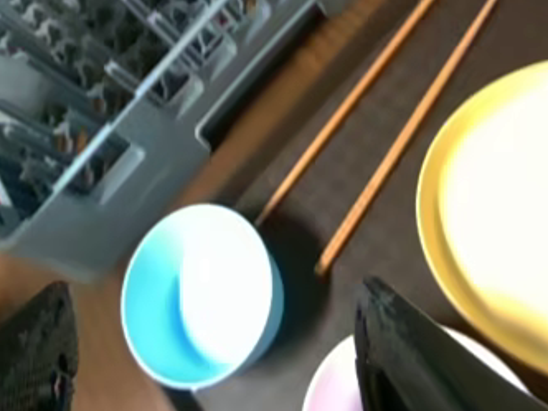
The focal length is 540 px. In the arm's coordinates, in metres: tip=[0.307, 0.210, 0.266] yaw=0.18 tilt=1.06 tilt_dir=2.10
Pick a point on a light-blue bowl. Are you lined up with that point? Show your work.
Light-blue bowl: pixel (203, 283)
Spot straight below the gripper: (457, 405)
Offset right in the picture ≈ -0.162 m
Offset up in the picture ≈ 0.087 m
Picture right, in the arm's axes = (cos(yaw), sin(yaw)) = (cos(0.18), sin(0.18)) = (0.984, 0.179)
Picture up, in the arm's axes = (-sin(yaw), cos(yaw)) = (-0.179, 0.984)
Move = offset right × picture right + offset up × picture up = -0.162 × (0.984, 0.179) + 0.087 × (-0.179, 0.984) = (-0.175, 0.057) m
Target = tip + move = (0.307, 0.210) + (-0.175, 0.057) = (0.132, 0.267) m
Distance to move = √((-0.175)² + 0.057²) = 0.184 m
Lined up (within 0.02 m)? 0.184 ≥ 0.02, so no
